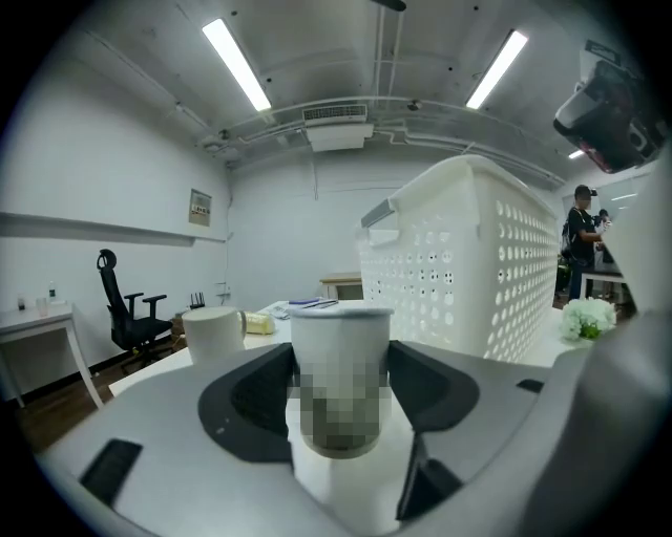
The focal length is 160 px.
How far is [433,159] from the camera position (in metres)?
2.425

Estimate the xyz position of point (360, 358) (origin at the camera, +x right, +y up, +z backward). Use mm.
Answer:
(10, -42, -68)

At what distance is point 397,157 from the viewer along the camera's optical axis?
2.484 metres

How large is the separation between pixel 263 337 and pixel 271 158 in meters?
3.488

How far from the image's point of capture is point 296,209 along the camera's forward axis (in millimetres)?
2657

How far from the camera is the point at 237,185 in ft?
8.891

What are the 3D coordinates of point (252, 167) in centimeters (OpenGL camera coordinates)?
(-176.1, 204.5, -267.6)

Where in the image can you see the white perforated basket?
(473,262)

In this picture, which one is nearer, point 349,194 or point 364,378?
point 364,378

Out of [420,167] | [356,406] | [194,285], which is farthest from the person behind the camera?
[420,167]

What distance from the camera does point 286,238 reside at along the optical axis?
2688 millimetres

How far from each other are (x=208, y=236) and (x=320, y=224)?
78.61 inches

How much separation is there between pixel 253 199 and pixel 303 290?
1.987 m

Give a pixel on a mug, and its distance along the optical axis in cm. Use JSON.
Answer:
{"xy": [214, 334], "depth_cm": 16.4}

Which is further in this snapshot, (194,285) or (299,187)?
(299,187)

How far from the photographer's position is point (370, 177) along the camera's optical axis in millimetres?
2546

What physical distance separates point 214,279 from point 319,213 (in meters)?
2.248

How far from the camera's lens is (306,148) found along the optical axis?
2.536 meters

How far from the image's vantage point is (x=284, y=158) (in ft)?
8.625
